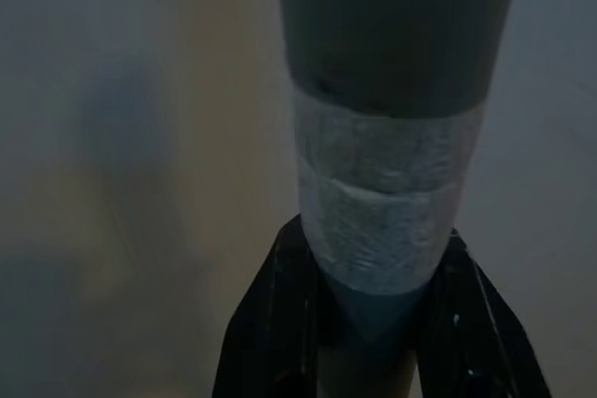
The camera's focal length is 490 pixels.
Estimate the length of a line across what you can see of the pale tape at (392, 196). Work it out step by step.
Real size ≈ 2.3 cm
Endpoints: (299, 188), (459, 202)
Size in the image = √((459 − 299)² + (202 − 188)²) = 161 px
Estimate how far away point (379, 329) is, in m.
0.078
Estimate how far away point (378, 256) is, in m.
0.068
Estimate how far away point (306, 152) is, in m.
0.064
